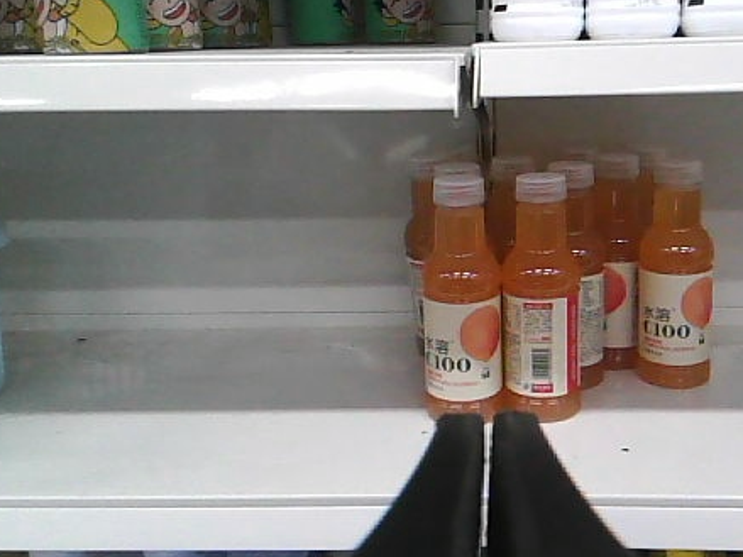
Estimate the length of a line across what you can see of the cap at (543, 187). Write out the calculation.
Real span ~ 3.8 cm
Opposite edges: (517, 187), (566, 187)
Apparent span = 566 - 517 = 49 px
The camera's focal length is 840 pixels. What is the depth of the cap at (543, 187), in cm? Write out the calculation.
Depth = focal length * real span / apparent span = 840 * 3.8 / 49 = 65.1 cm
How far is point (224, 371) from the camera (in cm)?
78.9
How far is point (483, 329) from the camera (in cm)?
65.0
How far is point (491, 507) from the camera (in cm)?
10.0
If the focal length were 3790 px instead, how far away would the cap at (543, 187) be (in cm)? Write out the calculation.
Depth = focal length * real span / apparent span = 3790 * 3.8 / 49 = 293.9 cm
